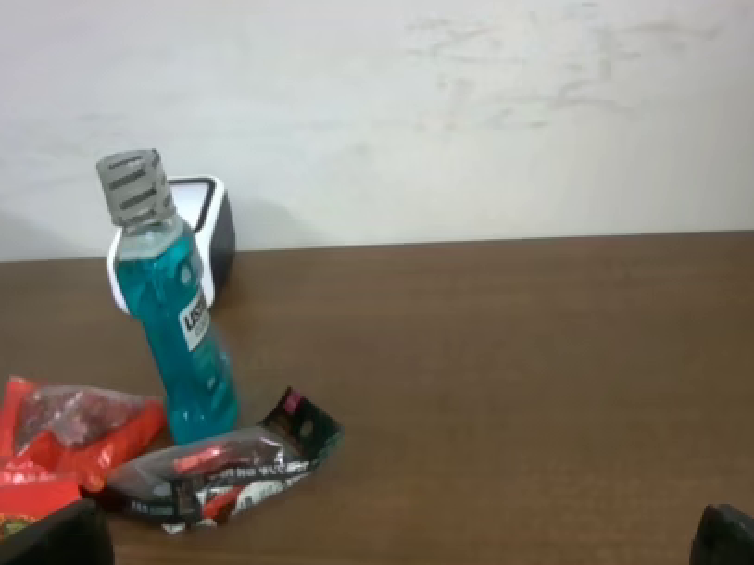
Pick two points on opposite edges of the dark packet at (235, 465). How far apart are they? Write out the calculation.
Actual size ≈ 11.5 cm
Edge pixels: (130, 514), (332, 421)
Size in the image = √((332 - 130)² + (514 - 421)²) = 222 px
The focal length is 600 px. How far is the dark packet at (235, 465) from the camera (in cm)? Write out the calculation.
Depth = focal length · actual size / size in the image = 600 · 11.5 / 222 = 31.1 cm
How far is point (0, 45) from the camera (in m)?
0.562
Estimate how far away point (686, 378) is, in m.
0.396
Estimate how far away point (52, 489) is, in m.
0.289
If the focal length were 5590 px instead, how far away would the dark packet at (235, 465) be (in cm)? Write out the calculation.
Depth = focal length · actual size / size in the image = 5590 · 11.5 / 222 = 289.6 cm
